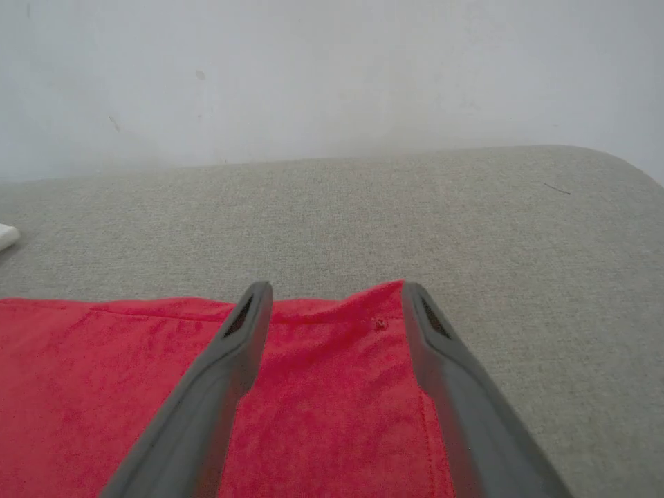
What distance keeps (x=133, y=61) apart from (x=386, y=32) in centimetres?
28.0

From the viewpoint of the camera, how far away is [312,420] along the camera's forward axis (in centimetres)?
14.9

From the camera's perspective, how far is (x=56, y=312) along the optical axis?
19.8 centimetres

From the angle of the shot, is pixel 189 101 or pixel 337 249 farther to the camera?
pixel 189 101

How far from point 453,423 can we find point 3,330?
24.7 cm

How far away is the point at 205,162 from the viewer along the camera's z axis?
0.473 metres

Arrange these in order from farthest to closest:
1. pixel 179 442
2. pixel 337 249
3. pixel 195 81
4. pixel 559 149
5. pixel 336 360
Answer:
1. pixel 195 81
2. pixel 559 149
3. pixel 337 249
4. pixel 336 360
5. pixel 179 442

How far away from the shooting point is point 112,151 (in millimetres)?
459

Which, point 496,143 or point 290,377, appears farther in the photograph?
point 496,143

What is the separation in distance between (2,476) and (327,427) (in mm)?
140

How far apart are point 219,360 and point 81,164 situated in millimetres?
518

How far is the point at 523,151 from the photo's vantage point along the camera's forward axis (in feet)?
1.094

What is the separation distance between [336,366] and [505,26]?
16.33 inches

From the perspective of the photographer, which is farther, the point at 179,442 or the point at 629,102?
the point at 629,102

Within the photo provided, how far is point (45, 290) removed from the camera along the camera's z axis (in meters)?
0.215

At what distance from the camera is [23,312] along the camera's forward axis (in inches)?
7.87

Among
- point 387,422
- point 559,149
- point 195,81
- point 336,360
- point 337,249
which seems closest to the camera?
point 387,422

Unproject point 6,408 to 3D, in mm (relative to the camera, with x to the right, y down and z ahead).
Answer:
(-157, 76, 156)

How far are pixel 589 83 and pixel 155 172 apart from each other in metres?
0.512

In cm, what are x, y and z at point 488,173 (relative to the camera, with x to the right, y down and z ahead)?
(13.7, -6.5, 30.1)

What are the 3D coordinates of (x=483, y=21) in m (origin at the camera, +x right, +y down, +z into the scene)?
(0.164, -0.246, 0.379)

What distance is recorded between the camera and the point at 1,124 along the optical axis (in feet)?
1.405

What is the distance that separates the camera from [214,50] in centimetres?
39.0
